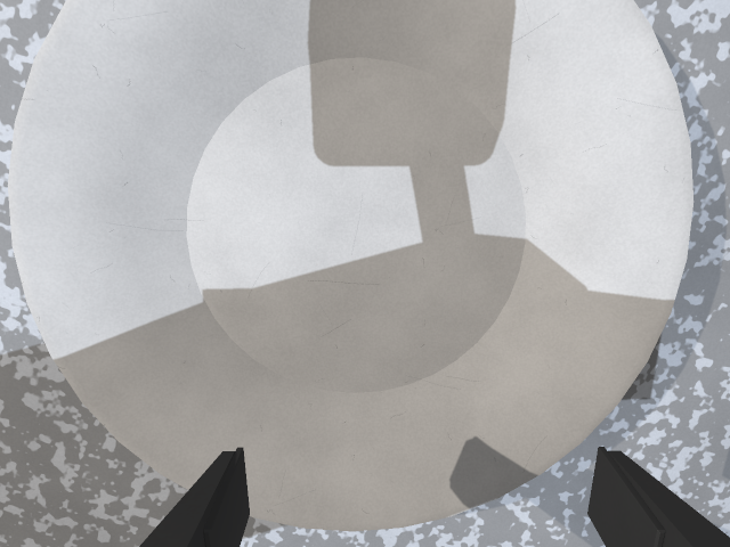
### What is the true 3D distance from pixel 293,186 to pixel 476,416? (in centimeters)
9.7 cm

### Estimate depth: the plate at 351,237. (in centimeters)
15.1 cm

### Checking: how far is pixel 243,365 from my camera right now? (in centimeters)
15.9 cm

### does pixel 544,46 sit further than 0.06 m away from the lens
yes

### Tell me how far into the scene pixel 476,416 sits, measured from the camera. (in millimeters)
160 mm

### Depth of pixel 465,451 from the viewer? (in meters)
0.159 m

